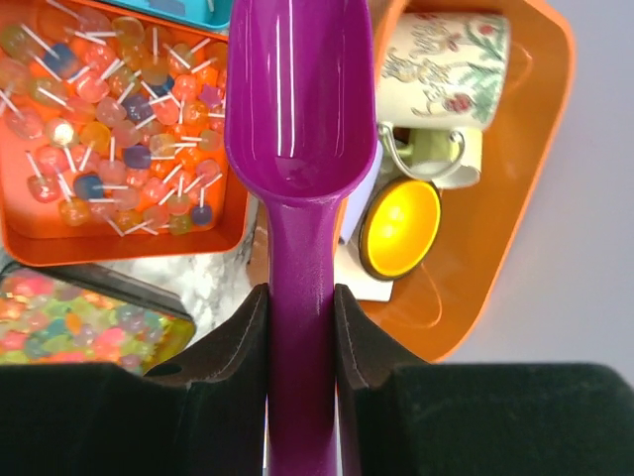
### Roughly how far is pixel (138, 227) from pixel (414, 145) in the actual scene?
1. 297 mm
2. 169 mm
1

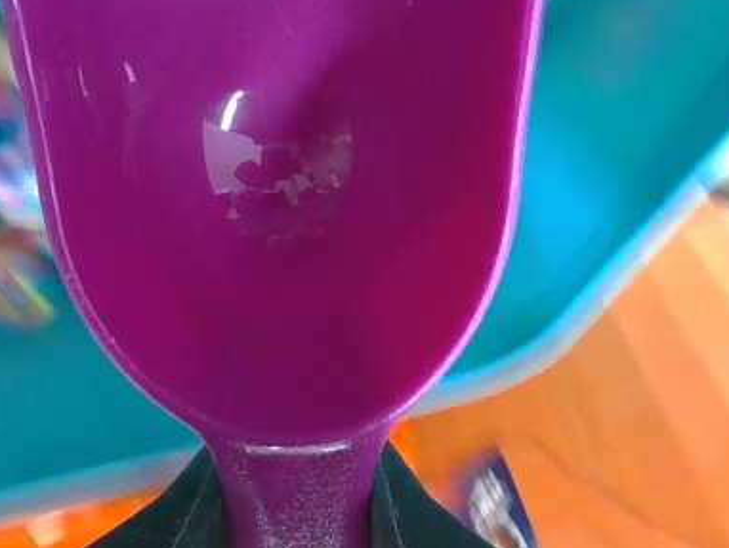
### Roughly how far is pixel (191, 302) from pixel (462, 62) in the actual scene?
1. 34 mm
2. 51 mm
3. 76 mm
4. 113 mm
2

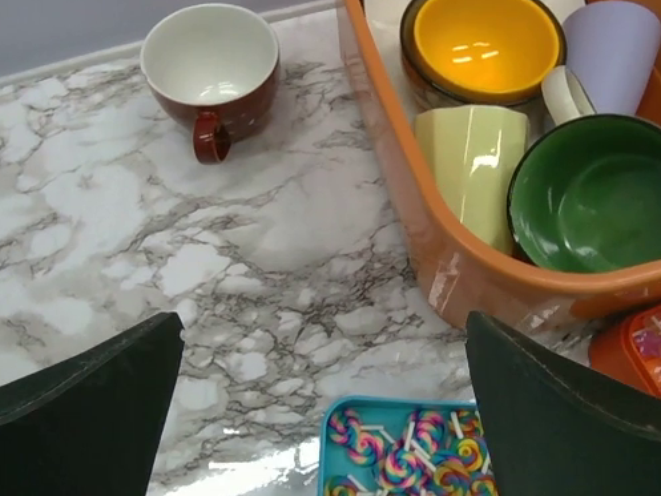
### Roughly how far is pixel (230, 263) from pixel (604, 251) in the actual scene?
1. 127 mm
2. 277 mm
2

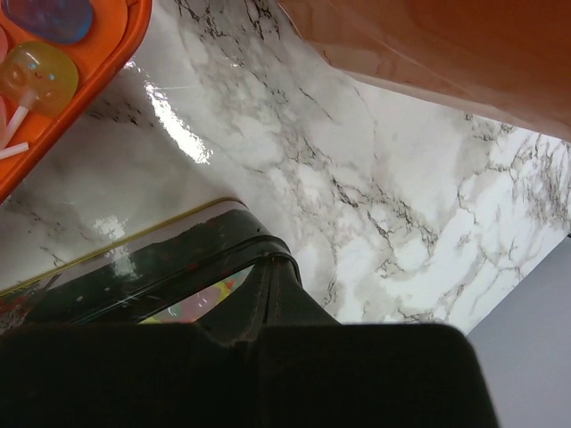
### Roughly how far is pixel (15, 271) from pixel (257, 281) in the actual scene?
1. 76 mm
2. 107 mm
3. 152 mm
4. 215 mm
2

